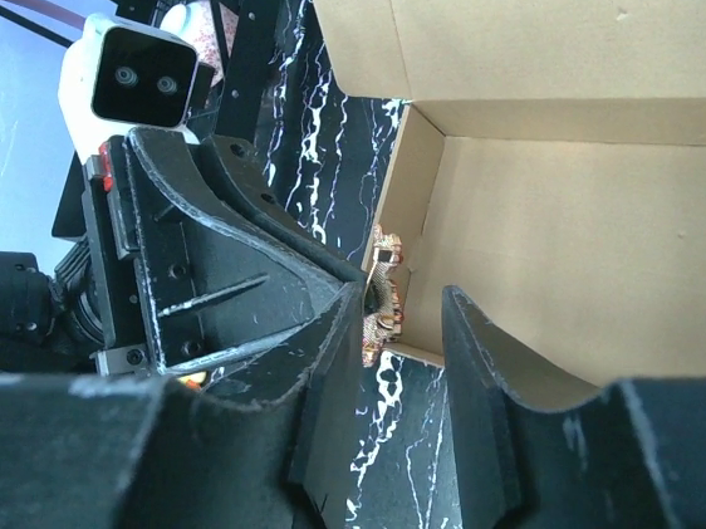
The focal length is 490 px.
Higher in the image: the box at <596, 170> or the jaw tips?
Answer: the box at <596, 170>
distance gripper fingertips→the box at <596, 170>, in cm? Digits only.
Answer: 25.2
